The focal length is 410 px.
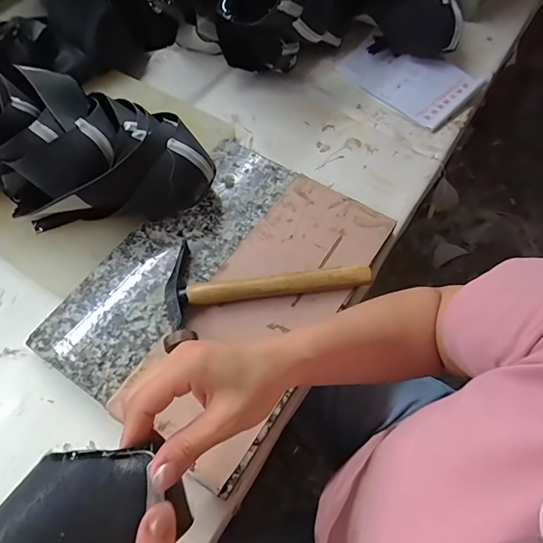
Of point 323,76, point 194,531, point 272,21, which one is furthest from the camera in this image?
point 323,76

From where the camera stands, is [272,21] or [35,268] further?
[272,21]

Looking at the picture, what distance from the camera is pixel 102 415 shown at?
43.8 centimetres

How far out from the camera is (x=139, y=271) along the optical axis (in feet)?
1.63

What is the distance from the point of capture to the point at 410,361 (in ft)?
1.22

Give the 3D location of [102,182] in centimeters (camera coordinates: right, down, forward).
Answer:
(-19.9, -10.4, 47.7)

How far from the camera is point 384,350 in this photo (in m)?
0.35

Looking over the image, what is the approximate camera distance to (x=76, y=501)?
23.1 cm

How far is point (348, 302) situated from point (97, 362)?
0.953 ft

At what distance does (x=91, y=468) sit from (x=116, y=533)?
0.125 ft

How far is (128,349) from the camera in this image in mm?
449

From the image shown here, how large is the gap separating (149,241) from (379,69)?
1.631 ft

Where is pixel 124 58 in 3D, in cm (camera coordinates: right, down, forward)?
(-24.1, -34.8, 66.6)

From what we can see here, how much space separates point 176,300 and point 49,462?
8.58 inches

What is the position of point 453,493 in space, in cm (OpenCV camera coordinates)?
(10.8, 13.2, 24.3)

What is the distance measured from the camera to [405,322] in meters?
0.36

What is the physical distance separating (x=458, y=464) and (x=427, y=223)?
1.27 meters

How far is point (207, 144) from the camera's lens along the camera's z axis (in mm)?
605

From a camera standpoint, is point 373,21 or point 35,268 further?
point 373,21

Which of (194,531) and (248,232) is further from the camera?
(248,232)

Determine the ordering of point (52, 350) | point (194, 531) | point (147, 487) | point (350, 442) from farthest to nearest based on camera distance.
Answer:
1. point (350, 442)
2. point (52, 350)
3. point (194, 531)
4. point (147, 487)

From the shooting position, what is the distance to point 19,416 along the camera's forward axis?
43.8 centimetres

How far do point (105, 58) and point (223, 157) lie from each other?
26.6 cm
